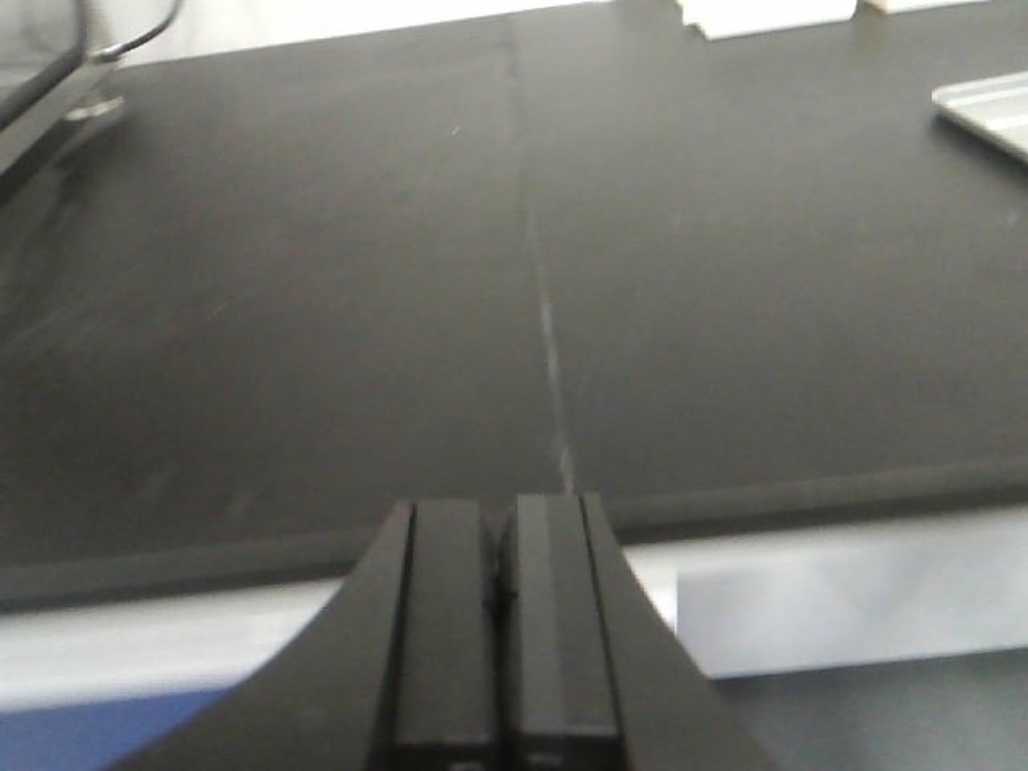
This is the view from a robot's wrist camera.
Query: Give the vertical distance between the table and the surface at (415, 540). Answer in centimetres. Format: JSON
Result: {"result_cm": 13.6}
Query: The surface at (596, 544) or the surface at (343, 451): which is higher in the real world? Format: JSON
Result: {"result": "surface at (596, 544)"}
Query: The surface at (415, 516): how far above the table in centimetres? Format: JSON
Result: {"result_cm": 13.4}
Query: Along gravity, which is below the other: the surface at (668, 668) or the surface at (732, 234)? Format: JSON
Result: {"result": "surface at (732, 234)"}
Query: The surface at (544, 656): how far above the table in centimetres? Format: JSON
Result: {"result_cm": 14.2}
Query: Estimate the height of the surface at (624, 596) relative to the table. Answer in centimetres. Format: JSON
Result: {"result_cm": 13.8}
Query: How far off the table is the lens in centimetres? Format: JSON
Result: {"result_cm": 21.6}
